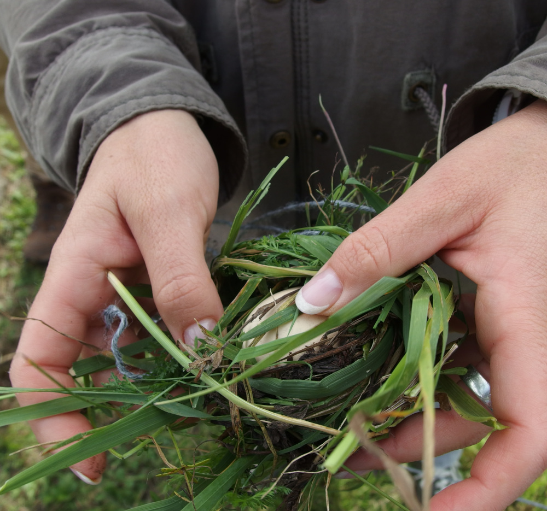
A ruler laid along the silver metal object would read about 0.9 in.
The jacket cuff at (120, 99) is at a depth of 11.8 in.
